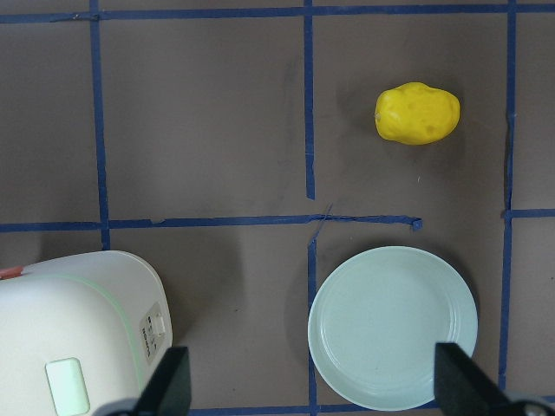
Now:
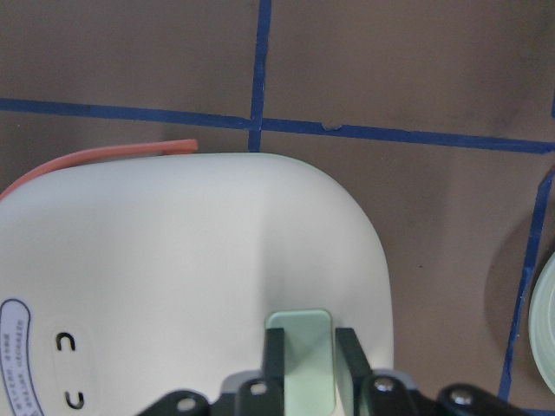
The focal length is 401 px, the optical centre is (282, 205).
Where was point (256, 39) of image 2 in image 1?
[97, 169]
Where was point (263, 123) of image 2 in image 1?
[109, 224]
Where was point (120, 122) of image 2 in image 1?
[10, 234]
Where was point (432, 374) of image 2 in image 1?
[258, 387]
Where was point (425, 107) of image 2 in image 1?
[219, 201]
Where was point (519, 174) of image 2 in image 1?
[292, 239]
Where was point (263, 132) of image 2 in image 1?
[110, 230]
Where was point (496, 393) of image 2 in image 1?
[307, 395]
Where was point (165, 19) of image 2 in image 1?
[33, 162]
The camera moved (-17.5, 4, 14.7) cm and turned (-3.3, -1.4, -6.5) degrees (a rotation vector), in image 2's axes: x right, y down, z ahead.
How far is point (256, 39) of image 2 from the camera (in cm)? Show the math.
Match in image 1: (97, 169)
Lens distortion: small
With the camera's turn undone = (97, 169) rotated by (3.3, 1.4, 6.5) degrees = (114, 126)
Parallax in x = 114 − 256 = -142 px
Pixels from centre = 114 − 282 = -168 px
Depth = (focal length × move right − pixels from centre × move ahead) ÷ parallax = (401 × (-17.5) − (-168) × 14.7) ÷ (-142) = (-7017.5 − (-2469.6)) ÷ (-142) = -4547.9 ÷ (-142) = 32.0 cm
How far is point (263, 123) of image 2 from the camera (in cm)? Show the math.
Match in image 1: (109, 224)
Lens distortion: small
With the camera's turn undone = (109, 224) rotated by (3.3, 1.4, 6.5) degrees = (121, 182)
Parallax in x = 121 − 263 = -142 px
Pixels from centre = 121 − 282 = -161 px
Depth = (focal length × move right − pixels from centre × move ahead) ÷ parallax = (401 × (-17.5) − (-161) × 14.7) ÷ (-142) = (-7017.5 − (-2366.7)) ÷ (-142) = -4650.8 ÷ (-142) = 32.8 cm
